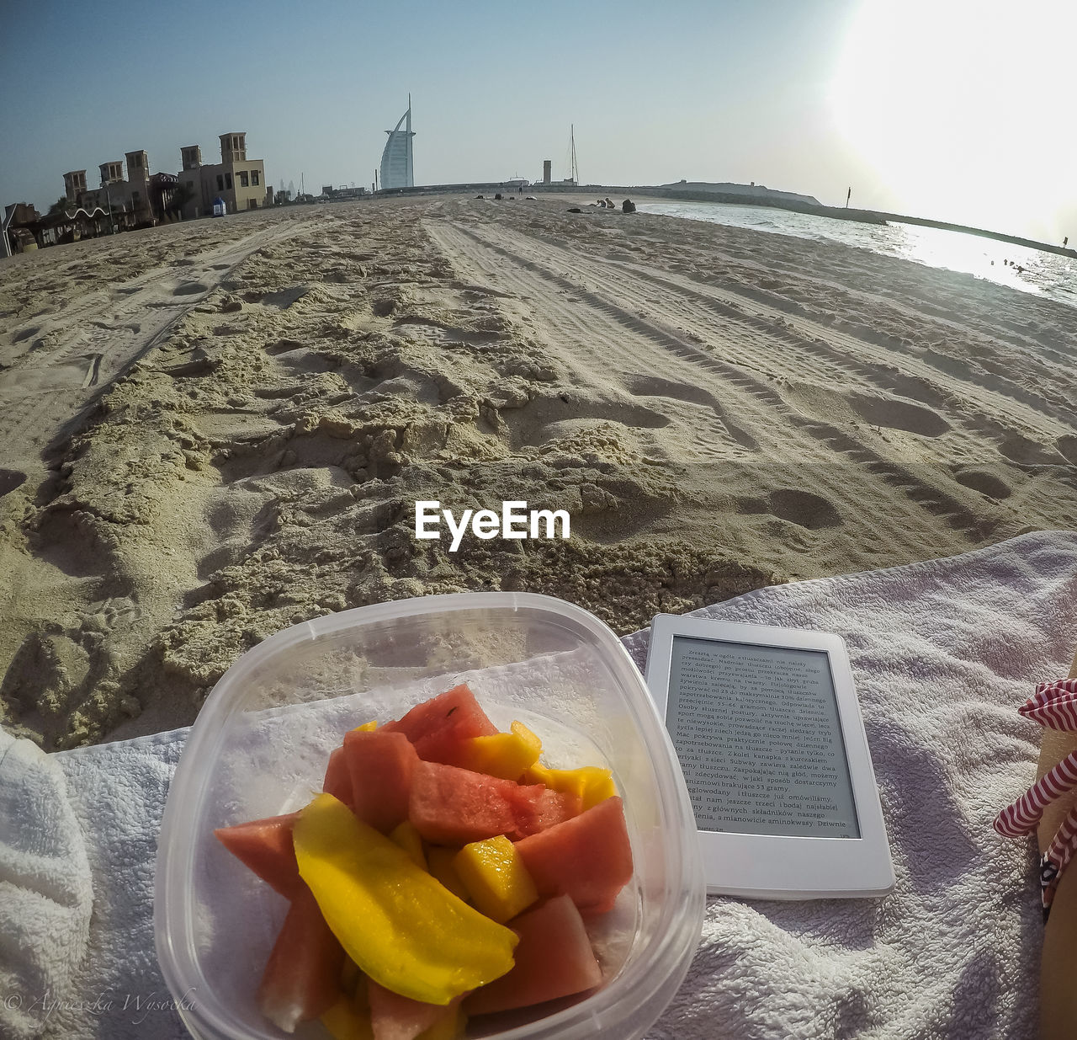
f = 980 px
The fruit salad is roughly 114 mm across.
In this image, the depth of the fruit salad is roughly 296 mm.
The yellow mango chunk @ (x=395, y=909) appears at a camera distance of 274 mm.
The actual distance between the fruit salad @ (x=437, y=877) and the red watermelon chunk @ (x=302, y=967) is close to 45 mm.
